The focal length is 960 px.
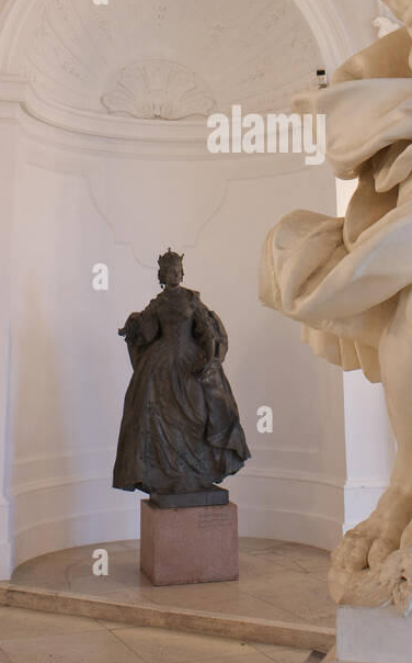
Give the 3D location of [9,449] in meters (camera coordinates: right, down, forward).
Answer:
(-1.31, 0.77, 6.72)

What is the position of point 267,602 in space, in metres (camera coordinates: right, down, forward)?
(0.34, 1.41, 5.32)

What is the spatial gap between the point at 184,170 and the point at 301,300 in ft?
20.3

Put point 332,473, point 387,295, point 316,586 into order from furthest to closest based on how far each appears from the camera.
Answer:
point 332,473 → point 316,586 → point 387,295

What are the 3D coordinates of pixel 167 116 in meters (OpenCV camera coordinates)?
(-0.33, -1.78, 7.85)

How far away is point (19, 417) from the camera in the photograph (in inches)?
276

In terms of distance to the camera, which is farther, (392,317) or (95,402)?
(95,402)

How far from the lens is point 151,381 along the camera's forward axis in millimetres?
6052

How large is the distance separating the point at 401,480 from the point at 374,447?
461cm

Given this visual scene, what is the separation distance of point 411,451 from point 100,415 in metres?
5.97

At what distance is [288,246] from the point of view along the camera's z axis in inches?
77.2

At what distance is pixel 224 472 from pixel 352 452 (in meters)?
0.95

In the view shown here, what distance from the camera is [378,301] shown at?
175 centimetres

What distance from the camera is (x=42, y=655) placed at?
395 centimetres

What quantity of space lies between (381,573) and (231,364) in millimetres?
5960

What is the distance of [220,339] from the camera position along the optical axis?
615 cm

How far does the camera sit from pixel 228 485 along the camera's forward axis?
24.7 ft

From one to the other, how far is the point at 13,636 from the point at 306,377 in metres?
3.57

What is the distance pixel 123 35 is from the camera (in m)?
7.55

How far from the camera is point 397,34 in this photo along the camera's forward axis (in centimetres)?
210

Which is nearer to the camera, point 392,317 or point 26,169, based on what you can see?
point 392,317

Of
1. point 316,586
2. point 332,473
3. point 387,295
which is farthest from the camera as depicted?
point 332,473
